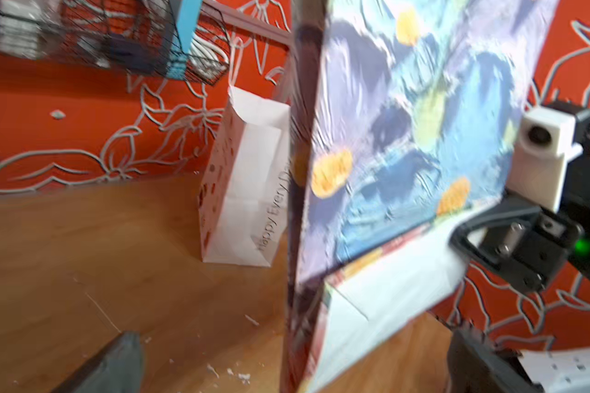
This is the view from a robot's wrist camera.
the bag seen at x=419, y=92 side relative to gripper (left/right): right
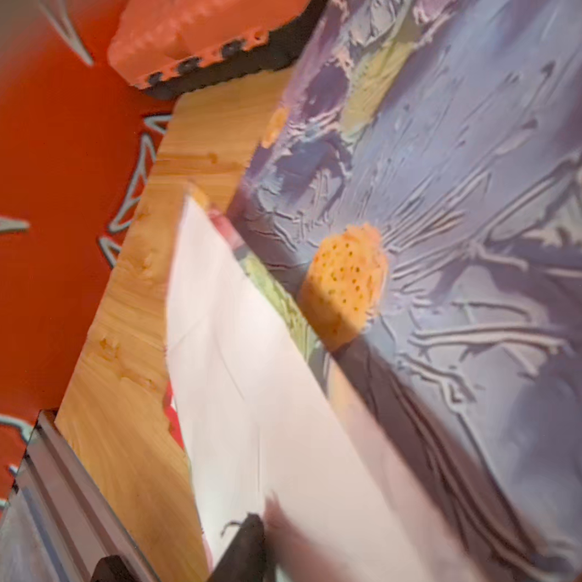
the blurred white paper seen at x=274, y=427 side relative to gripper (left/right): left
